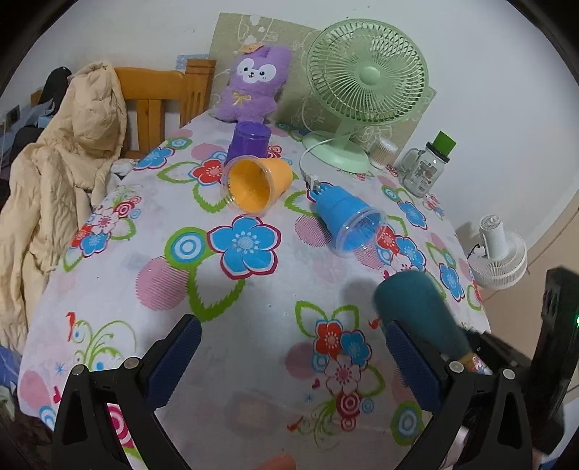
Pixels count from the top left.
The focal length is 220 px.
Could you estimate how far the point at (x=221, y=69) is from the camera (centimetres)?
It's 40.9 centimetres away.
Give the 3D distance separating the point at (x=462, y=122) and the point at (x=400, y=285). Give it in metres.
I get 0.648 metres.
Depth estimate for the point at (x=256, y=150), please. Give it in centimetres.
Close to 28.7 centimetres.
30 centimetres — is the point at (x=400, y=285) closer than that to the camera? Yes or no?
Yes
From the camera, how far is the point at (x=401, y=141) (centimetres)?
53.4 centimetres or so.
